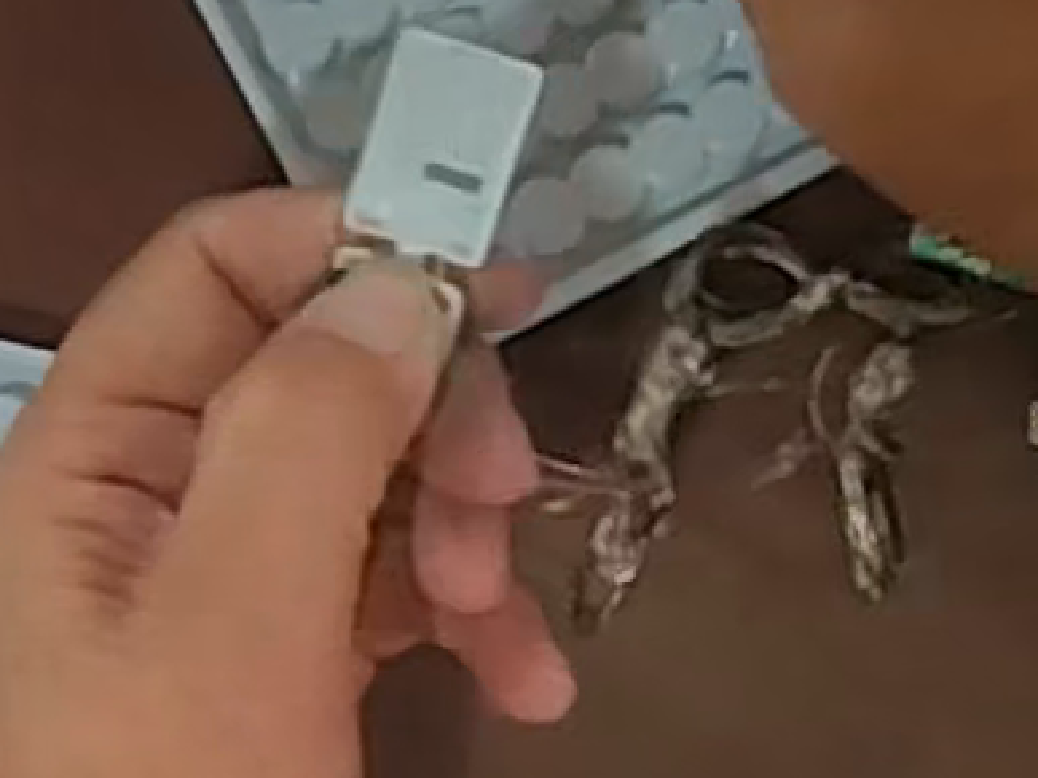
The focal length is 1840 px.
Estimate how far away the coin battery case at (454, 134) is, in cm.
24.0
